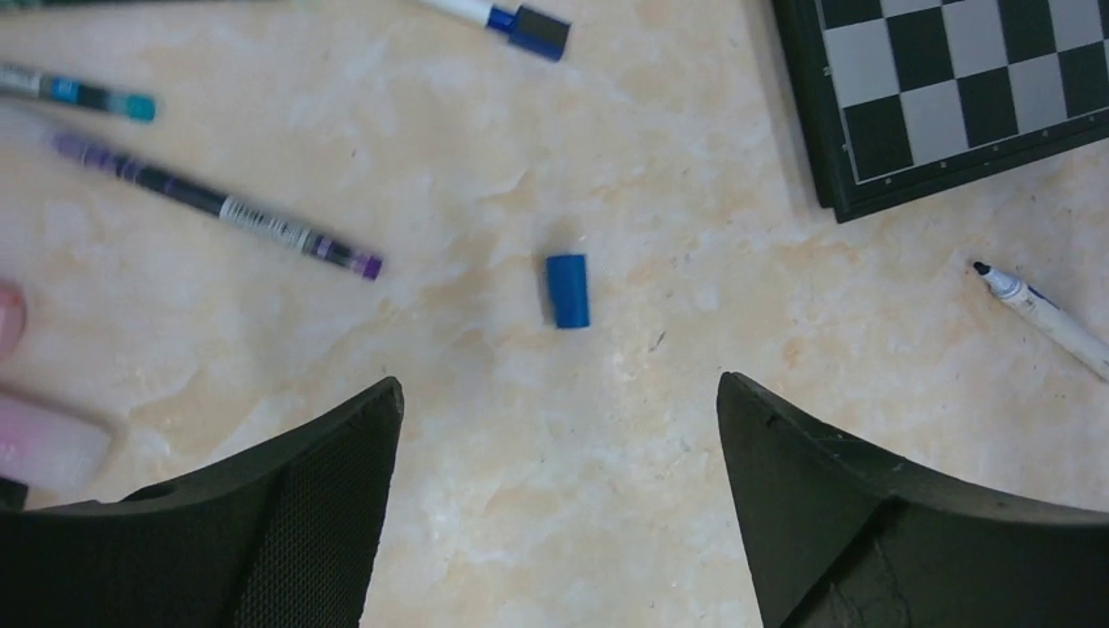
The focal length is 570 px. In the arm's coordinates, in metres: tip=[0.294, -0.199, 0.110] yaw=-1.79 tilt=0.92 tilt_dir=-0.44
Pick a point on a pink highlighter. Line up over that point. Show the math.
Pink highlighter: at (51, 445)
Spot straight below the gripper: (502, 364)
Error right in the picture ~ -0.154 m
Error up in the picture ~ -0.024 m
Picture right, in the arm's axes = (cos(yaw), sin(yaw)) = (cos(-1.79), sin(-1.79)) = (-0.217, -0.976)
Picture up, in the arm's axes = (-sin(yaw), cos(yaw)) = (0.976, -0.217)
Move = error right * picture right + error up * picture up = -0.154 * (-0.217, -0.976) + (-0.024) * (0.976, -0.217) = (0.010, 0.156) m
Target = tip + move = (0.294, -0.199) + (0.010, 0.156) = (0.304, -0.043) m
Distance to move = sqrt(0.010**2 + 0.156**2) = 0.156 m
Already lined up (within 0.02 m)? 0.156 >= 0.02, so no
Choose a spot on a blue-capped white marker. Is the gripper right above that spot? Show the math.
Blue-capped white marker: at (536, 32)
Spot straight below the gripper: (502, 364)
Error right in the picture ~ 0.010 m
Error up in the picture ~ 0.135 m
Picture right, in the arm's axes = (cos(yaw), sin(yaw)) = (cos(-1.79), sin(-1.79)) = (-0.217, -0.976)
Picture up, in the arm's axes = (-sin(yaw), cos(yaw)) = (0.976, -0.217)
Move = error right * picture right + error up * picture up = 0.010 * (-0.217, -0.976) + 0.135 * (0.976, -0.217) = (0.130, -0.039) m
Target = tip + move = (0.294, -0.199) + (0.130, -0.039) = (0.424, -0.238) m
Distance to move = sqrt(0.130**2 + (-0.039)**2) = 0.136 m
Lined up (within 0.02 m)? 0.136 >= 0.02, so no
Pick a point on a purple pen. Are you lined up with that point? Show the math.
Purple pen: at (71, 144)
Spot straight below the gripper: (502, 364)
Error right in the picture ~ -0.151 m
Error up in the picture ~ 0.078 m
Picture right, in the arm's axes = (cos(yaw), sin(yaw)) = (cos(-1.79), sin(-1.79)) = (-0.217, -0.976)
Picture up, in the arm's axes = (-sin(yaw), cos(yaw)) = (0.976, -0.217)
Move = error right * picture right + error up * picture up = -0.151 * (-0.217, -0.976) + 0.078 * (0.976, -0.217) = (0.109, 0.130) m
Target = tip + move = (0.294, -0.199) + (0.109, 0.130) = (0.403, -0.069) m
Distance to move = sqrt(0.109**2 + 0.130**2) = 0.170 m
Lined up (within 0.02 m)? 0.170 >= 0.02, so no
